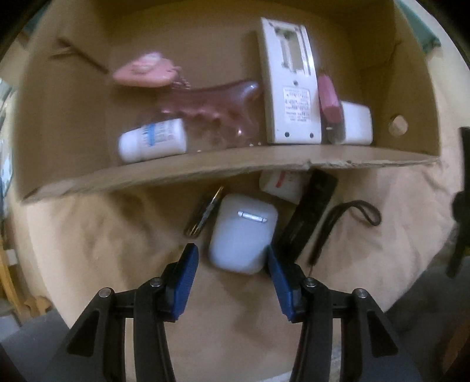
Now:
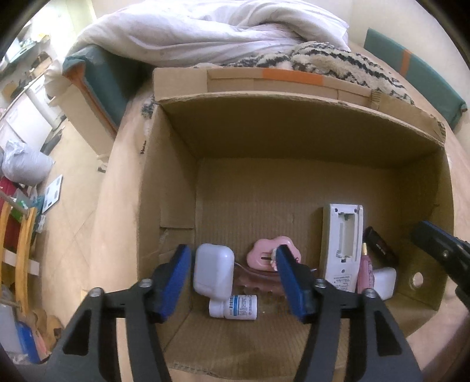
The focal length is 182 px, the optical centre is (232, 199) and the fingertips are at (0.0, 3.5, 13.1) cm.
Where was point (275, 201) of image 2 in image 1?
[196, 27]
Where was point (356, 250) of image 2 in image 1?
[307, 65]
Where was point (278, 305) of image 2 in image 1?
[213, 137]
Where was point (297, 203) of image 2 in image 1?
[223, 27]
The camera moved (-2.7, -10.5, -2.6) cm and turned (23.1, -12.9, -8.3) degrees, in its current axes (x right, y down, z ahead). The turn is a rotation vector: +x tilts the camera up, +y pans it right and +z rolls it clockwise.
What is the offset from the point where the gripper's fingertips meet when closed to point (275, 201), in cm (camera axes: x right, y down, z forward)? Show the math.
Same point in image 1: (196, 27)
Lens distortion: too large to triangulate
Depth ≈ 18.7 cm
Right of the camera = (x - centre x) · depth / focal length = (275 - 232) · 18.7 / 182 = 4.4 cm
Down from the camera = (y - centre y) · depth / focal length = (201 - 199) · 18.7 / 182 = 0.2 cm
From the fingertips = (right, down, depth) - fingertips = (4.4, 0.2, 18.7) - (0.0, 3.5, 13.1) = (4.4, -3.3, 5.6) cm
If I closed now, would that point be between the fingertips? no
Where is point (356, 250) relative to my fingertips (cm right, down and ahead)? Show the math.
Same point in image 1: (307, 65)
Lens distortion: too large to triangulate
Depth ≈ 15.4 cm
Right of the camera ≈ 13.1 cm
Down from the camera ≈ 5.3 cm
From the fingertips = (right, down, depth) - fingertips = (13.1, 5.3, 15.4) - (0.0, 3.5, 13.1) = (13.1, 1.8, 2.3) cm
If I closed now, would that point be between the fingertips? no
